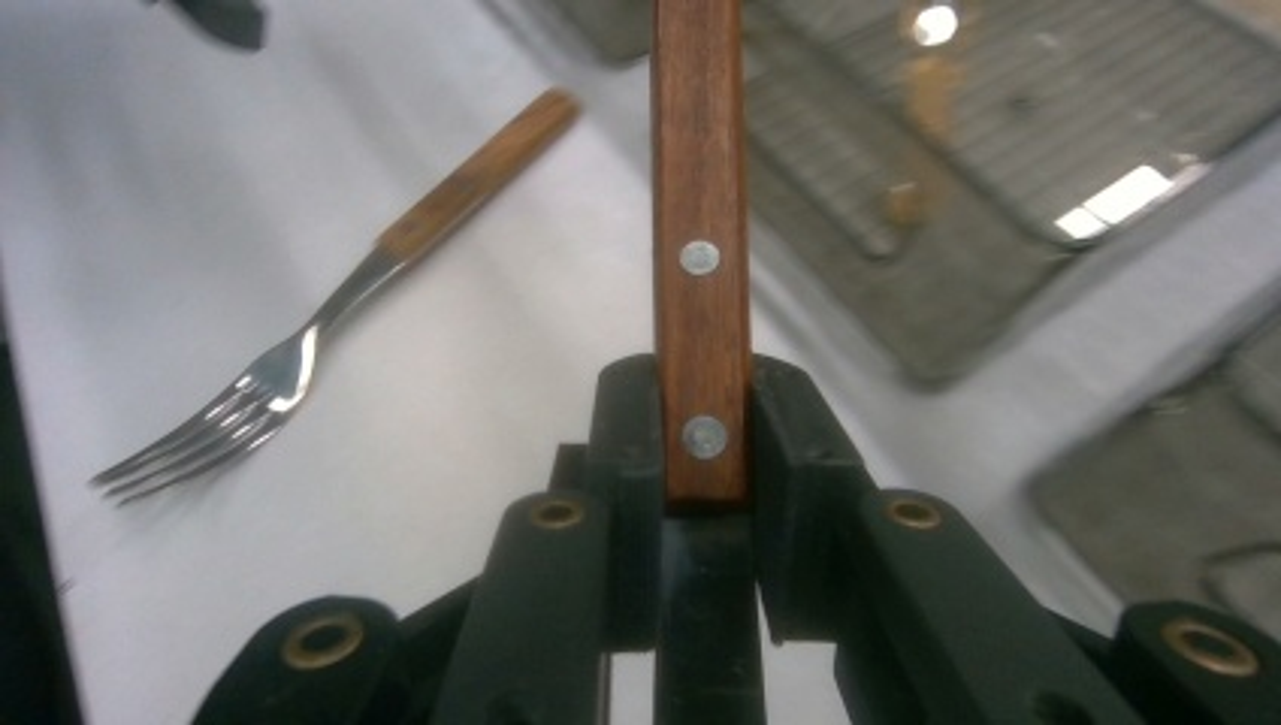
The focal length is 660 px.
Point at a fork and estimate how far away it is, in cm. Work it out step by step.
Position in the image: (246, 415)
Edge pixels: (132, 501), (567, 126)
Size in the image = sqrt((567 - 132)**2 + (501 - 126)**2) = 574 px
Real size ~ 19.5 cm
Distance from the camera = focal length * real size / size in the image = 660 * 19.5 / 574 = 22.4 cm
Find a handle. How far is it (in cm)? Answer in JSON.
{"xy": [500, 158], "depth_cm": 24.2}
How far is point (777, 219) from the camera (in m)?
0.23
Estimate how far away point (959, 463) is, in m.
0.20
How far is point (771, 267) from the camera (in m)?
0.23
